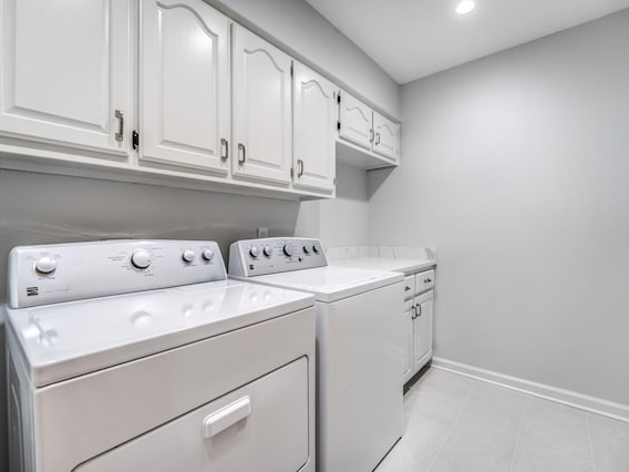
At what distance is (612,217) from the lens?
1.92 m

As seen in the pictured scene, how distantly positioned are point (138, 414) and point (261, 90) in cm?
140

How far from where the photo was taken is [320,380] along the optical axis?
3.76ft

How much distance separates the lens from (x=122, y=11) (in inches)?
40.7

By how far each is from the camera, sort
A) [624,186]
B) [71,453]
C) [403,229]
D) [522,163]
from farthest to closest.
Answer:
[403,229] > [522,163] > [624,186] > [71,453]

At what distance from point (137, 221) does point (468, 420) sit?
85.4 inches

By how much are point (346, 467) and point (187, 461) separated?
0.82 m

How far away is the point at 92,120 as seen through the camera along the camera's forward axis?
0.98m

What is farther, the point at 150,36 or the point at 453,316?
the point at 453,316

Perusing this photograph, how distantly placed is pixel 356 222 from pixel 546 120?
1565 mm

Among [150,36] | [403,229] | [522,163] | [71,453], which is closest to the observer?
[71,453]

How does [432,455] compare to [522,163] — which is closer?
[432,455]

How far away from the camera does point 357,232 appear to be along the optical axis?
9.39ft

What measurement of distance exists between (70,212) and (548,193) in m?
2.74

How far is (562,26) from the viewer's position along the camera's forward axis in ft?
6.68

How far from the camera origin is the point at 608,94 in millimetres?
1946

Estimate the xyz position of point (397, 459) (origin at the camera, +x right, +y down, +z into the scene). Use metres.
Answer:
(0.42, 1.14, 1.57)

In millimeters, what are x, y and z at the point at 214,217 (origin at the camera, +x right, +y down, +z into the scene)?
(-539, -98, 1639)

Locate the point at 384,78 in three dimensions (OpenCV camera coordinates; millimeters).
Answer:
(589, -1326, 2581)

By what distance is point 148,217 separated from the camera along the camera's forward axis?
1.38m

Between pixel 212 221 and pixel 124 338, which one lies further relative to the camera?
pixel 212 221

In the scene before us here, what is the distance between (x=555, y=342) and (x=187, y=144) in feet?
8.54

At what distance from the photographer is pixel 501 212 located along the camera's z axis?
2.33 m
